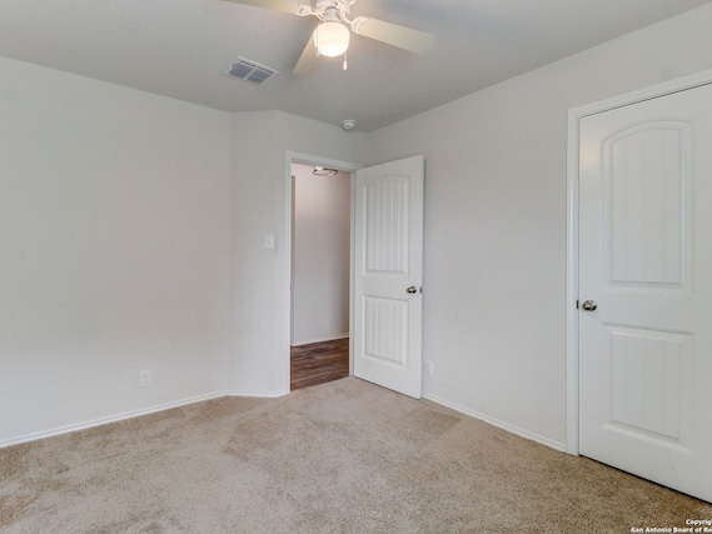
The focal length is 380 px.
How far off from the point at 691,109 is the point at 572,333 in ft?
4.15

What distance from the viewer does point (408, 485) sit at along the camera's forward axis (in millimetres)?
1963

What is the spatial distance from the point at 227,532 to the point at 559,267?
2246 mm

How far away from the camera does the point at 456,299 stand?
2.96 metres

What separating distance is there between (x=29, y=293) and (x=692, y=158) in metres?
3.73

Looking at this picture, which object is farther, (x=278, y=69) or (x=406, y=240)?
(x=406, y=240)

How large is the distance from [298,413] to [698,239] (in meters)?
2.56

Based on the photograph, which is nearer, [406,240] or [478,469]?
[478,469]

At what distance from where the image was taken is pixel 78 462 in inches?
81.9

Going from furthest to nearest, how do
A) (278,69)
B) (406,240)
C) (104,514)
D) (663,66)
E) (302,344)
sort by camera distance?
(302,344)
(406,240)
(278,69)
(663,66)
(104,514)

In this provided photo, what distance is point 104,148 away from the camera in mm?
2543

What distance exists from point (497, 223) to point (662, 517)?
1.74m

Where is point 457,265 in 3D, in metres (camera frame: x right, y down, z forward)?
(0.76, -0.01, 2.95)

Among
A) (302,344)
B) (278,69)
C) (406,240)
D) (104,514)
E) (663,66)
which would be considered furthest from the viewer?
(302,344)

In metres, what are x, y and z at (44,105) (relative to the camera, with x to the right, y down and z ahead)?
(-1.98, -1.02, 2.33)

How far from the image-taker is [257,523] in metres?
1.65

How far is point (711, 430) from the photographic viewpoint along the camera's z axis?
189 centimetres

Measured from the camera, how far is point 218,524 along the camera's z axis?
1636 mm

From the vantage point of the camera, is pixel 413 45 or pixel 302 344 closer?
pixel 413 45

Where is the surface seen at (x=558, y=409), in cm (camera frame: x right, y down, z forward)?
(123, 87, 239)

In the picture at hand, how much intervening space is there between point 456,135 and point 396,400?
2.13m

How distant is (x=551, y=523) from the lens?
5.65 ft

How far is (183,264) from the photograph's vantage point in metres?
2.90
